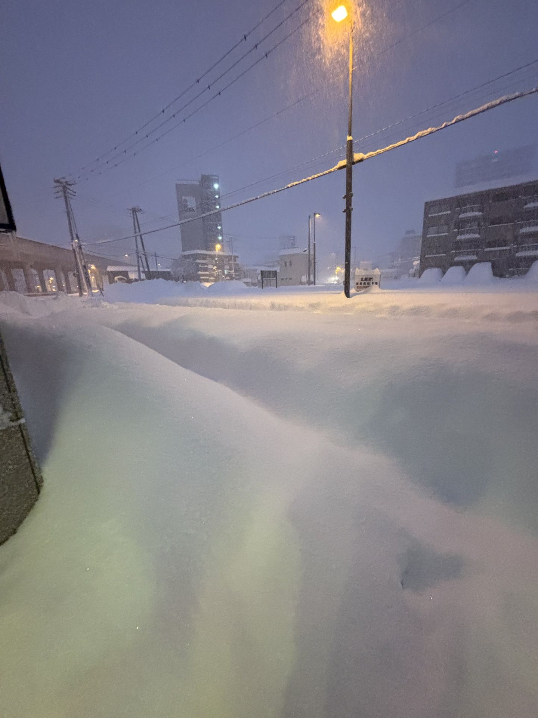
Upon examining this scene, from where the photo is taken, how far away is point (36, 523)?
77.1 inches

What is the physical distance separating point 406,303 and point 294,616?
6.32 metres

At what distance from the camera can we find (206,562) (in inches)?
71.0

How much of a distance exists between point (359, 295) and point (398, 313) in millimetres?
2636

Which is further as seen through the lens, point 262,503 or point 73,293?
point 73,293

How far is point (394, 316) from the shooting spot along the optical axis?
6043 millimetres

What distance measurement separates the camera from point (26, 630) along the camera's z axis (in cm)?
152

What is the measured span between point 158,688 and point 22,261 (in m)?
43.6

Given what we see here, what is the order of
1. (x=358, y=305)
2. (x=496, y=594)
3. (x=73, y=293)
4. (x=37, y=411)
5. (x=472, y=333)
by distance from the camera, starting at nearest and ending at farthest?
(x=496, y=594) → (x=37, y=411) → (x=472, y=333) → (x=358, y=305) → (x=73, y=293)

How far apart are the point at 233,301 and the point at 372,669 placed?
30.9 feet

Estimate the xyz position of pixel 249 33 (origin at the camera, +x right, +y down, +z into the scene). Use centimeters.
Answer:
(-53, -897, 786)

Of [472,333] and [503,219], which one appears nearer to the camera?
[472,333]

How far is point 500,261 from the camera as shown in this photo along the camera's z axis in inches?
865

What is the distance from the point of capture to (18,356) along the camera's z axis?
11.2ft

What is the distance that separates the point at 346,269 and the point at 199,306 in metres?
5.58

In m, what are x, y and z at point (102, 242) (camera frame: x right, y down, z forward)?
(-13.31, -9.31, 22.77)

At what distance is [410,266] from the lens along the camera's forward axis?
248ft

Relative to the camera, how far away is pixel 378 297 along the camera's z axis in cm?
797

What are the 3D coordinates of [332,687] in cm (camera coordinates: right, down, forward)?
(31, 163, 141)

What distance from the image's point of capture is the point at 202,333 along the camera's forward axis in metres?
4.81

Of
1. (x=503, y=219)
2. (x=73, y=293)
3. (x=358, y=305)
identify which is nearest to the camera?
(x=358, y=305)

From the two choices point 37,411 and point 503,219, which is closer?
point 37,411

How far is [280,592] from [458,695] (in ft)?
3.06
